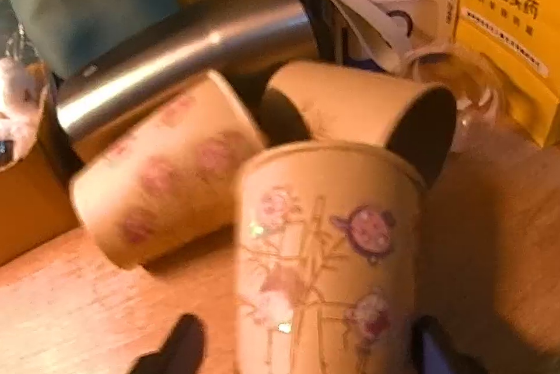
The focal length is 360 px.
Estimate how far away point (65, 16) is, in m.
0.149
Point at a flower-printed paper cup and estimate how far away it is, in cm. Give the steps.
Position in the image: (328, 213)
Edge pixels: (237, 273), (414, 288)
Size in the image = √((414 − 237)² + (288 − 273)²) = 178 px
Actual size ≈ 5.5 cm
Distance from the camera = focal length × actual size ÷ size in the image = 360 × 5.5 ÷ 178 = 11.1 cm
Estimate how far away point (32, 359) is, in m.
0.141
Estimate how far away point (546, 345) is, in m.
0.134
